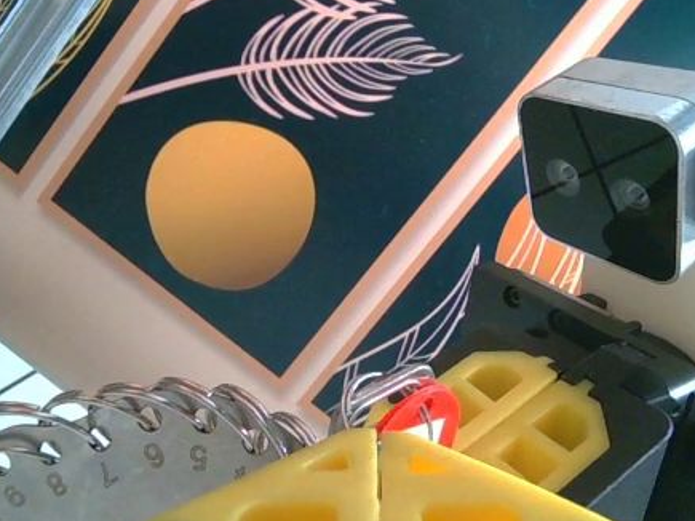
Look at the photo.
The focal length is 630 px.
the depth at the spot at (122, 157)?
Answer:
66.0 cm.
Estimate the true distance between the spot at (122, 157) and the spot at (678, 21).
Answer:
57.5 cm.
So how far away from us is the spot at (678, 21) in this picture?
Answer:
59.3 cm.
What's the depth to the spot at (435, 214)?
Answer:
64.6 cm.
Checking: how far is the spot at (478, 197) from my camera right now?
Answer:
64.0 cm.
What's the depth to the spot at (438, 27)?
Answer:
61.3 cm.
